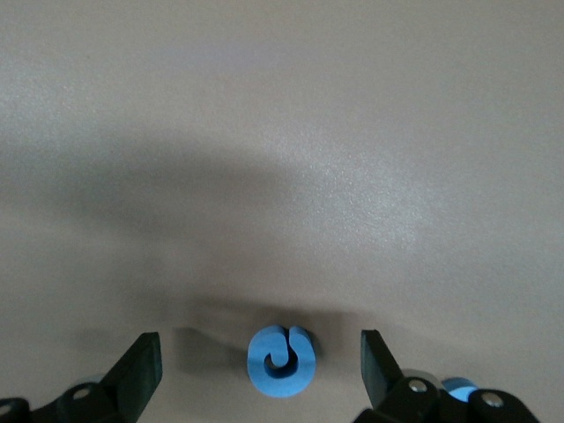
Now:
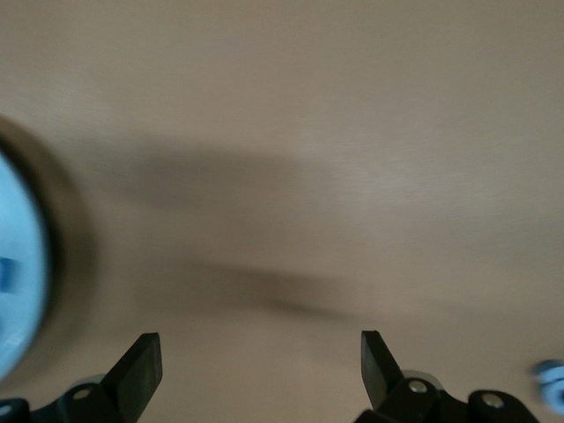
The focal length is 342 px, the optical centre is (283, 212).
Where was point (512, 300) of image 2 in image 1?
[384, 299]
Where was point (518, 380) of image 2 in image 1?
hidden
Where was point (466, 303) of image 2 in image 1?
[323, 296]
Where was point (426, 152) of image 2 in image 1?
[287, 80]
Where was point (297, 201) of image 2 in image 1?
[100, 121]
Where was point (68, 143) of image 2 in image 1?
out of view
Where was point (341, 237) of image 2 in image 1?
[157, 181]
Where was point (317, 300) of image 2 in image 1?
[115, 267]
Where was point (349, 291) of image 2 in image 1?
[162, 260]
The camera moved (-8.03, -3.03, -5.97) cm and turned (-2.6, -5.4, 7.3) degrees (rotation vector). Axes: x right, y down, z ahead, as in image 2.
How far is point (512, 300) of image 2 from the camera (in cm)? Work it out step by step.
Match in image 1: (384, 299)
Lens distortion: small
Corrected for the turn = (384, 299) rotated by (2.6, 5.4, -7.3) degrees = (429, 269)
Shift in x = 429 - 512 = -83 px
Pixels from centre = 429 - 283 = 146 px
Depth = (focal length * move right - pixels from centre * move ahead) / shift = (342 * (-8.03) - 146 * (-5.97)) / (-83) = (-2746.26 - (-871.62)) / (-83) = -1874.64 / (-83) = 22.6 cm
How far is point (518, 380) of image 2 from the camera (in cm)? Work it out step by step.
Match in image 1: hidden, so can't triangulate
Estimated depth ≈ 22.3 cm
